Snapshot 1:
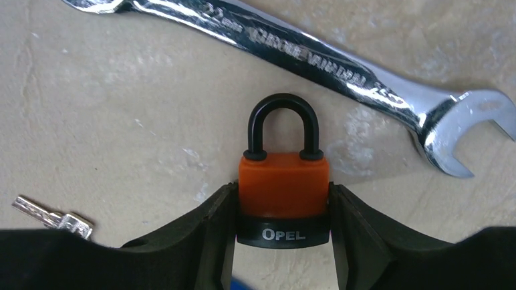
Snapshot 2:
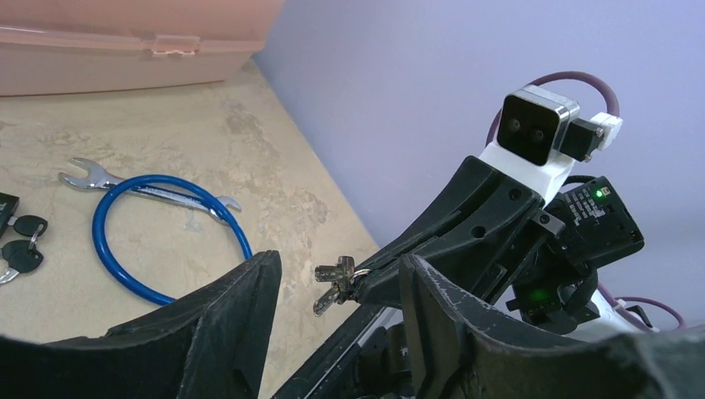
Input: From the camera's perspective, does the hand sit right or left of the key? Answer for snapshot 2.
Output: right
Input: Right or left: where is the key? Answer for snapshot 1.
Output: left
